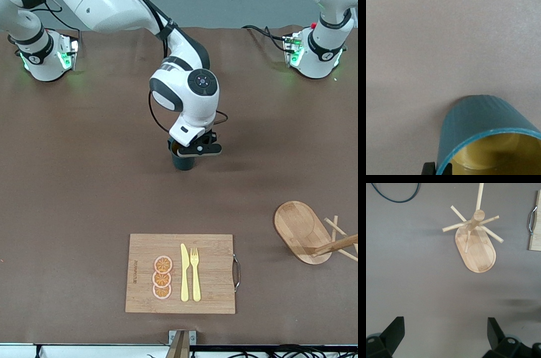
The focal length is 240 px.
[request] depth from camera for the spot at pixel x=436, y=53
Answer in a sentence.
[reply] Judging by eye, the spot at pixel x=436, y=53 is 8.8 inches from the camera.
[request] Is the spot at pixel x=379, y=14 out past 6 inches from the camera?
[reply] yes
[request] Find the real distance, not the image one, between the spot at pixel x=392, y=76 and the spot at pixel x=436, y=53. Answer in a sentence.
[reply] The spot at pixel x=436, y=53 lies at a distance from the spot at pixel x=392, y=76 of about 1.8 inches.
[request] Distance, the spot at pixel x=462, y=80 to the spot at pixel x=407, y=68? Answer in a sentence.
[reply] Going straight from the spot at pixel x=462, y=80 to the spot at pixel x=407, y=68 covers 2.0 inches.
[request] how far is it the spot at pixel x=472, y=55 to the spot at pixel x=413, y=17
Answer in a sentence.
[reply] As the crow flies, the spot at pixel x=472, y=55 to the spot at pixel x=413, y=17 is 2.5 inches.
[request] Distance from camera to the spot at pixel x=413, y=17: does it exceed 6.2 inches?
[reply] yes
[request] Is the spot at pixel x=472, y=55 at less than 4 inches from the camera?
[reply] no
